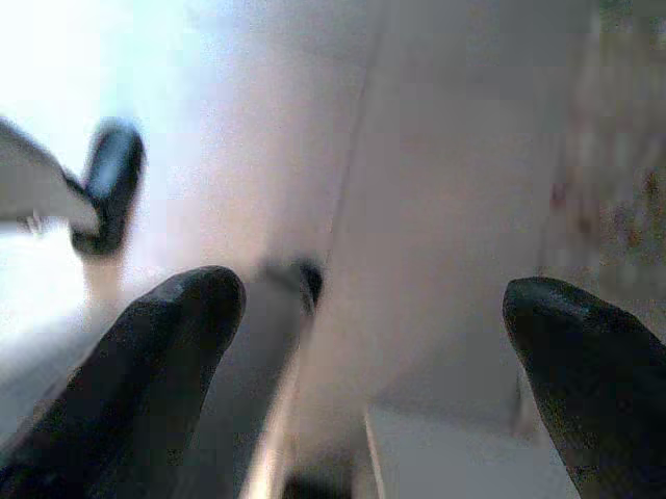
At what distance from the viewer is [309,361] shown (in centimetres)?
60.9

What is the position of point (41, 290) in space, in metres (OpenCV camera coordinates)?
(-0.421, 0.064, 0.600)

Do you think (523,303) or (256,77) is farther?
(256,77)

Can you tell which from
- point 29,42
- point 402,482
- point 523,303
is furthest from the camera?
point 29,42

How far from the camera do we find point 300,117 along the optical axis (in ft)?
1.898

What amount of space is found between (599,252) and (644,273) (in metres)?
0.072

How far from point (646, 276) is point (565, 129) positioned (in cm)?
24.0

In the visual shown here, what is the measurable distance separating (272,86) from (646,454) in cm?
58.5

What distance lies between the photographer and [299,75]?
0.574m

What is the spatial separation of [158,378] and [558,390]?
0.237 feet

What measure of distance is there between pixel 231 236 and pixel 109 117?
234 mm

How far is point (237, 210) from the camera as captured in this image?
58.9 cm

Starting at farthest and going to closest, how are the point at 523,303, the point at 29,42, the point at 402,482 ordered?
the point at 29,42, the point at 402,482, the point at 523,303

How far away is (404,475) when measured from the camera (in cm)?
44.7

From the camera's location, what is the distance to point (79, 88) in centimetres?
57.6

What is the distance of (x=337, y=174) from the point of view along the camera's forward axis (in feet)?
1.923

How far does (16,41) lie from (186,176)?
0.290m

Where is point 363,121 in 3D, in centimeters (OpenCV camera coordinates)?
(4.0, -17.2, 58.0)

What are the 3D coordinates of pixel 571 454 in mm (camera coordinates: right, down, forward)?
(43, 38, 77)

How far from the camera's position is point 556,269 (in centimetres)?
60.1

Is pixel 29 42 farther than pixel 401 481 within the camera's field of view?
Yes

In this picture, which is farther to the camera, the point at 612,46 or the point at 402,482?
the point at 612,46

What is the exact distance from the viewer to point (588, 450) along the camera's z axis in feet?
0.236
